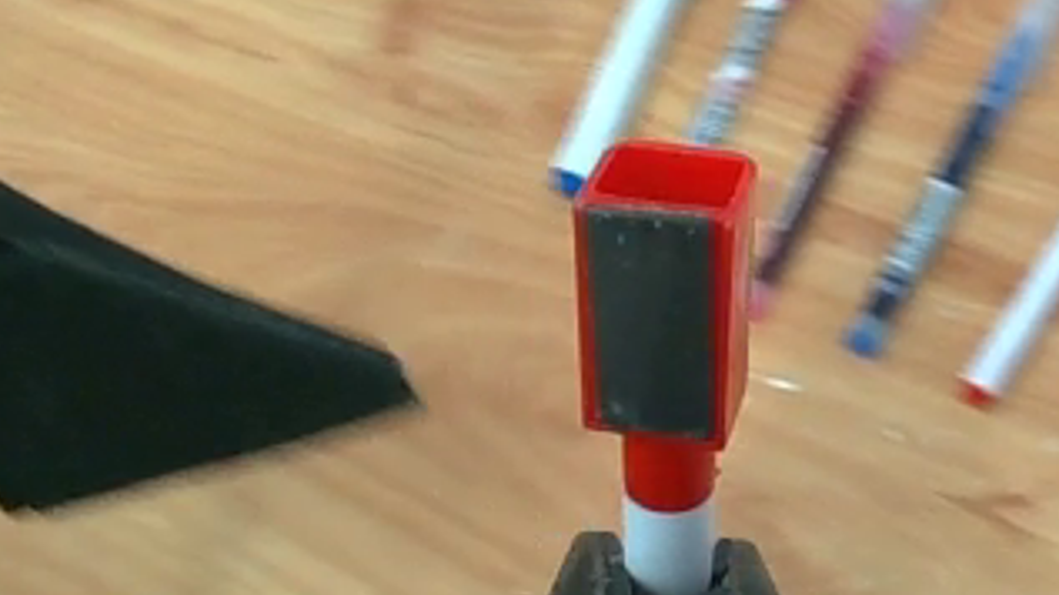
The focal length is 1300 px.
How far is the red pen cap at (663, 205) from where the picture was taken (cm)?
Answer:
approx. 10 centimeters
